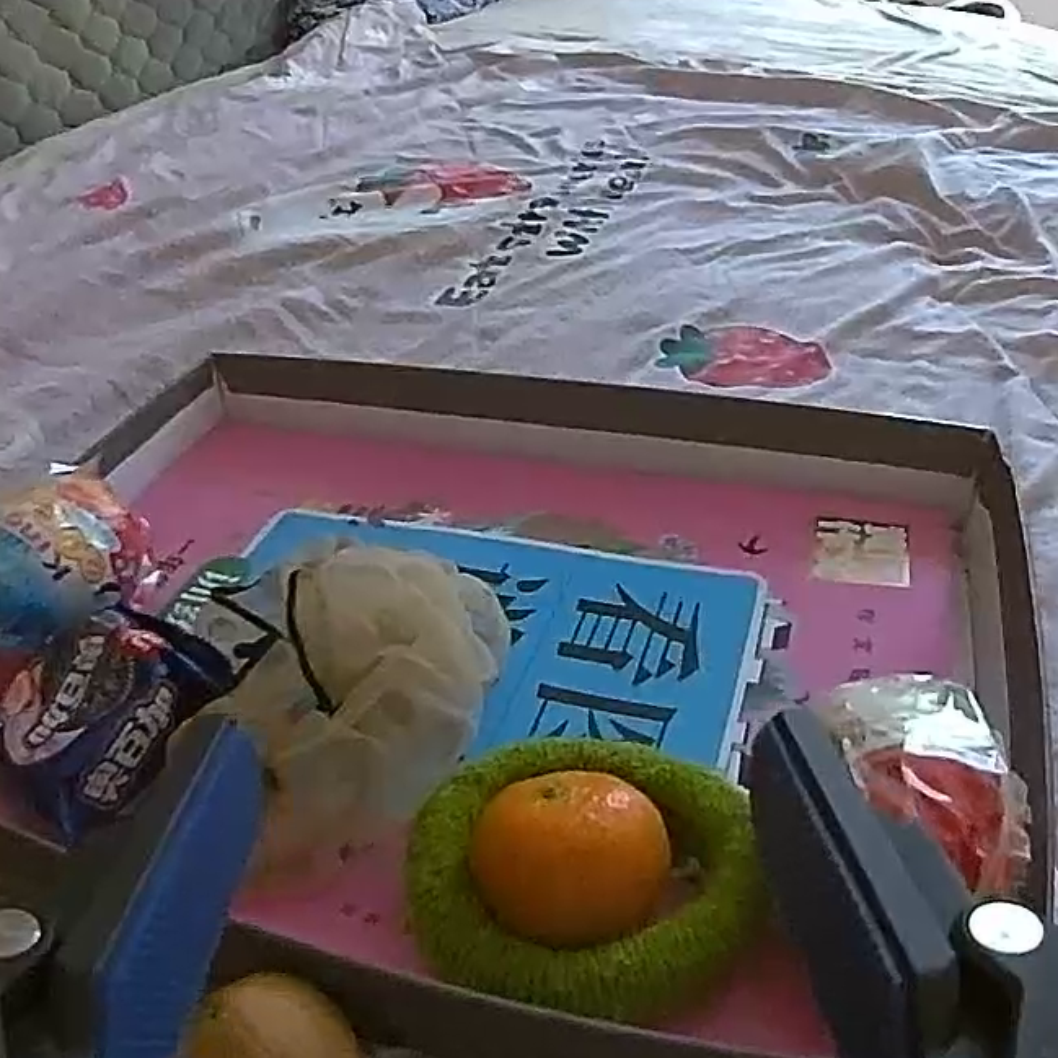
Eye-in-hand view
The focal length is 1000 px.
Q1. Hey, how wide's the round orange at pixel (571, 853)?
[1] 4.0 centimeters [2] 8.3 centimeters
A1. [1] 4.0 centimeters

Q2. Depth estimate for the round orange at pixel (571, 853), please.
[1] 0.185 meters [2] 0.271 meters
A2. [1] 0.185 meters

